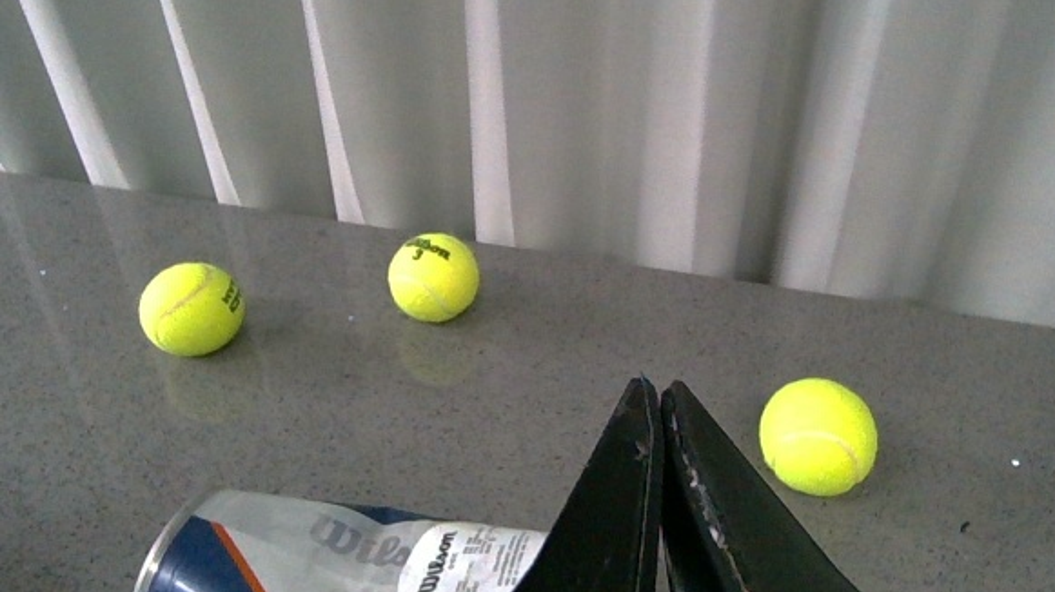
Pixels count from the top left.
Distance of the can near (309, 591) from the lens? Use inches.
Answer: Around 10.6 in.
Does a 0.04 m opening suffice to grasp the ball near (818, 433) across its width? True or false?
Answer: False
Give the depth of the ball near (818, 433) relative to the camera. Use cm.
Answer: Somewhere near 40.9 cm.
